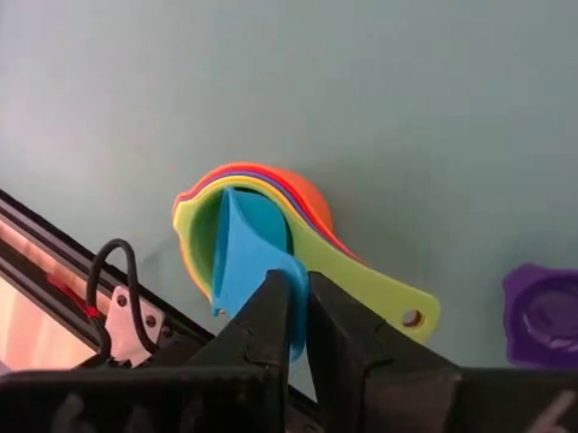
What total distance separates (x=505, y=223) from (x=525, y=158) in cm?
3.4

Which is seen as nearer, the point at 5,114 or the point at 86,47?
the point at 86,47

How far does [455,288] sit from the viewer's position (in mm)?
223

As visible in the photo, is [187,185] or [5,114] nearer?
[187,185]

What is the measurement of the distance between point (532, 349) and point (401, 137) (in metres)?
0.126

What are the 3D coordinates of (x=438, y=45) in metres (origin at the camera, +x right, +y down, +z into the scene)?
(0.079, -0.091, 0.214)

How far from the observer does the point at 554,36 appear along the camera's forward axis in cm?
19.6

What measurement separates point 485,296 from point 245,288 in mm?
156

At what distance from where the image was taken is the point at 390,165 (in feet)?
0.750

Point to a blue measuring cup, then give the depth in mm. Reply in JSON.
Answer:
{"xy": [248, 260], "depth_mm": 121}

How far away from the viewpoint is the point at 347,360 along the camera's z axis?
6.5cm

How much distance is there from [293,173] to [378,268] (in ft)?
0.251

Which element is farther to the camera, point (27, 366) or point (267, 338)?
point (27, 366)

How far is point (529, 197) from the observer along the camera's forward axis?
0.206 m

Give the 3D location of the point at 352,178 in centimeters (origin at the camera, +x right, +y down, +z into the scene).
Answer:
(3.7, -2.3, 23.7)

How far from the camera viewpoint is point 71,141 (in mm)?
315

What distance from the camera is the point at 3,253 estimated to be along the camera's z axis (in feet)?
1.153

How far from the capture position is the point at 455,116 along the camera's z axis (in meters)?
0.214
